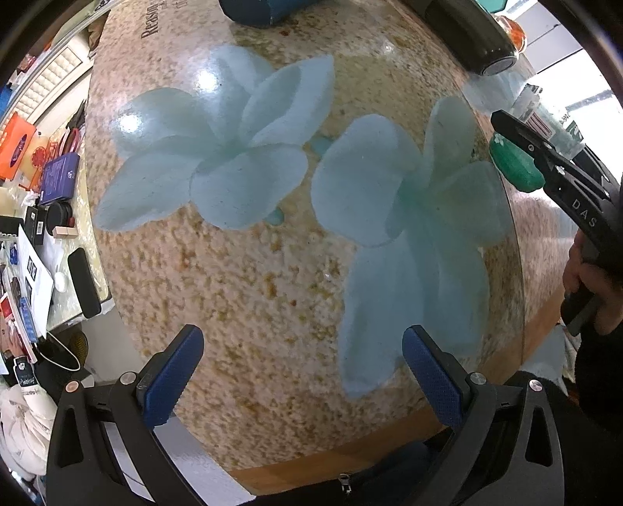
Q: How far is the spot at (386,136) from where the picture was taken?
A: I'd estimate 14.0 centimetres.
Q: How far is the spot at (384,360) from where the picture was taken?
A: I'd estimate 14.9 centimetres.
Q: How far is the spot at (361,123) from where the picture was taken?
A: I'd estimate 13.8 centimetres.
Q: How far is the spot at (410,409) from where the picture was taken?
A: I'd estimate 15.5 centimetres.
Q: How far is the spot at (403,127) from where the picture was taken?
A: I'd estimate 14.1 centimetres.
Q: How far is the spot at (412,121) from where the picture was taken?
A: I'd estimate 14.1 centimetres.
